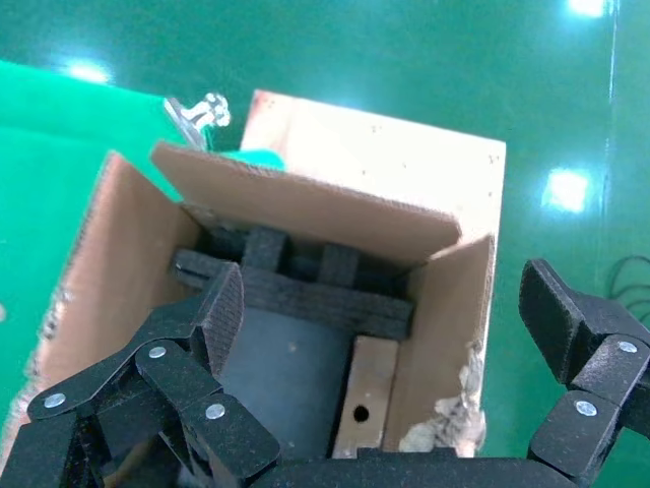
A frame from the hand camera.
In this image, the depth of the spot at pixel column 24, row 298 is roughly 47 centimeters.
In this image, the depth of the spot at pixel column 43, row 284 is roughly 47 centimeters.
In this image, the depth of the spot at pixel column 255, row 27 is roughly 50 centimeters.
